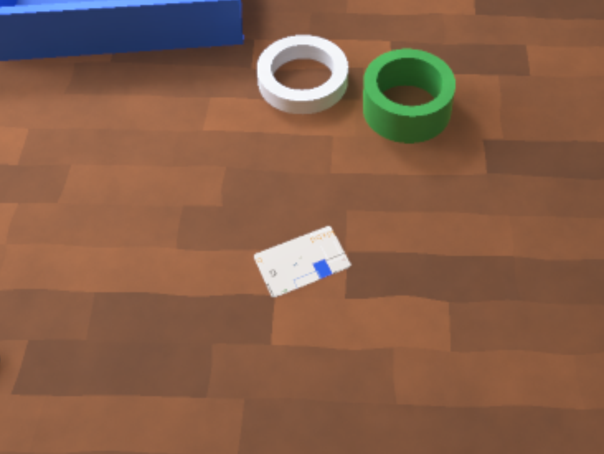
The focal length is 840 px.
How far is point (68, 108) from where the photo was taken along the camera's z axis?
992 mm

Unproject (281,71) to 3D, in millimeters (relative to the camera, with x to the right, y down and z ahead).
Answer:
(-26, -190, 1015)

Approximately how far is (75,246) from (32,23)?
0.952 ft

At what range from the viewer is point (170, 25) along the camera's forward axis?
1007mm

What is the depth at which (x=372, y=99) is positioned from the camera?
3.024ft

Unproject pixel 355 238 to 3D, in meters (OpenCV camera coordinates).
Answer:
(0.056, 0.011, 0.880)

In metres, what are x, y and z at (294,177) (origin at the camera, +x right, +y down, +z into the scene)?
(-0.008, -0.055, 0.926)

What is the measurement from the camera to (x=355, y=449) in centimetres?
76.2

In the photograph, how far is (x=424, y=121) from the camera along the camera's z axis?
91.7cm

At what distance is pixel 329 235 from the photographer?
88.3cm

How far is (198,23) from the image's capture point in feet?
3.309

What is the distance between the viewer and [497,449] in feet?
2.482

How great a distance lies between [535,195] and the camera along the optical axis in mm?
902
